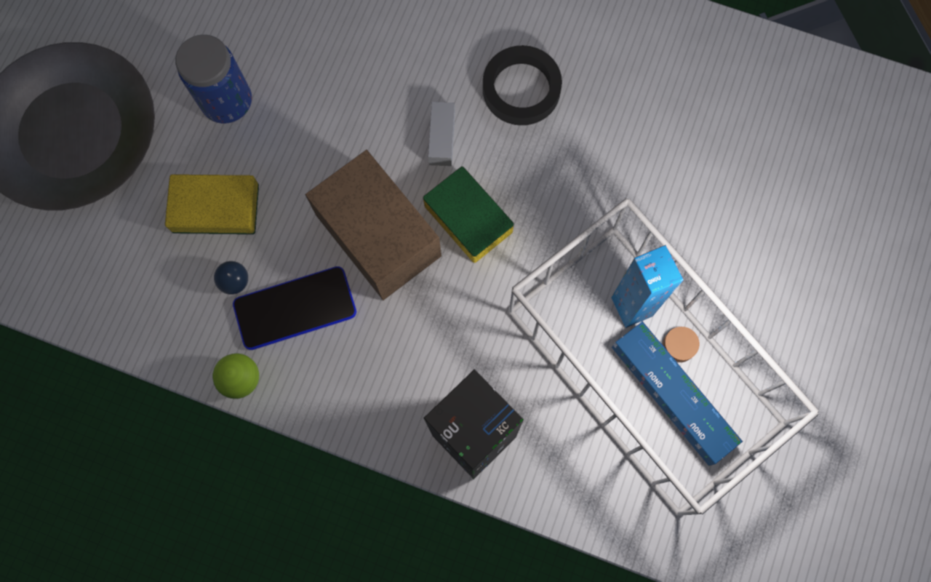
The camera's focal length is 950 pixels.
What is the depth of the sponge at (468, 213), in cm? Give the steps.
True size ~ 11.0 cm
Edge pixels: (441, 182), (496, 245)
Size in pixels = sqrt((496 - 441)**2 + (245 - 182)**2) = 84 px
Distance from the camera = focal length * true size / size in pixels = 950 * 11.0 / 84 = 124.4 cm
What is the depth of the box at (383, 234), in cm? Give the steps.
True size ~ 16.4 cm
Edge pixels: (334, 172), (416, 275)
Size in pixels = sqrt((416 - 334)**2 + (275 - 172)**2) = 132 px
Distance from the camera = focal length * true size / size in pixels = 950 * 16.4 / 132 = 118.0 cm
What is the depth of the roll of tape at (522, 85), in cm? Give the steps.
True size ~ 11.3 cm
Edge pixels: (522, 45), (522, 125)
Size in pixels = 125 - 45 = 80 px
Distance from the camera = focal length * true size / size in pixels = 950 * 11.3 / 80 = 134.2 cm
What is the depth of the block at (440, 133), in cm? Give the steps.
True size ~ 8.6 cm
Edge pixels: (439, 165), (443, 102)
Size in pixels = sqrt((443 - 439)**2 + (165 - 102)**2) = 63 px
Distance from the camera = focal length * true size / size in pixels = 950 * 8.6 / 63 = 129.7 cm
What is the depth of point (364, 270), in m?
1.161
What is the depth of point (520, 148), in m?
1.277
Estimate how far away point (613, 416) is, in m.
1.088
